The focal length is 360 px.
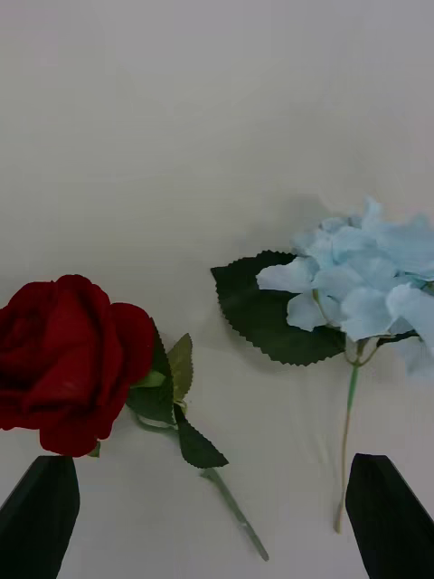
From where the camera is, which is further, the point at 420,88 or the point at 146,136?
the point at 420,88

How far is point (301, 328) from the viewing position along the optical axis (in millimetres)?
239

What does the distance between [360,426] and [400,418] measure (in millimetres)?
49

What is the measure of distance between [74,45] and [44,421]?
0.677 ft

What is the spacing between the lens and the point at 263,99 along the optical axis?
0.24 meters

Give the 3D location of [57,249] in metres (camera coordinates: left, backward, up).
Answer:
(0.096, -0.216, 0.025)

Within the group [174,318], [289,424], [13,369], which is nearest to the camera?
[13,369]

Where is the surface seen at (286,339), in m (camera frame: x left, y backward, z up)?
(-0.048, -0.240, -0.034)

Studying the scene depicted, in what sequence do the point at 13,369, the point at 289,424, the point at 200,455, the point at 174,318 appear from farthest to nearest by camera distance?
the point at 289,424 → the point at 174,318 → the point at 200,455 → the point at 13,369

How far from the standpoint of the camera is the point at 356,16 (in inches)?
10.13

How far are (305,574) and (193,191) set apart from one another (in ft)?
1.20

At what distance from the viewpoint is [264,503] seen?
0.30 metres

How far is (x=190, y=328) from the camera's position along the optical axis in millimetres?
253

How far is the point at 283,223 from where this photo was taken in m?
0.27

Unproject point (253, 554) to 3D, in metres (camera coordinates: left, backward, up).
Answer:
(-0.034, -0.308, -0.232)

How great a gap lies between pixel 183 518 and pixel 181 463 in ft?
0.16

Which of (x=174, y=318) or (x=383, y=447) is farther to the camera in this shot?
(x=383, y=447)

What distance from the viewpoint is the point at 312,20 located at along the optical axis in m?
0.25

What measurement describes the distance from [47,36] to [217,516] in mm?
353

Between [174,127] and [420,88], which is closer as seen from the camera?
[174,127]

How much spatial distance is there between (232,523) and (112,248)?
246 mm

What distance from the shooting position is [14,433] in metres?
0.22

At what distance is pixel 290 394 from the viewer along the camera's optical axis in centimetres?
29.3
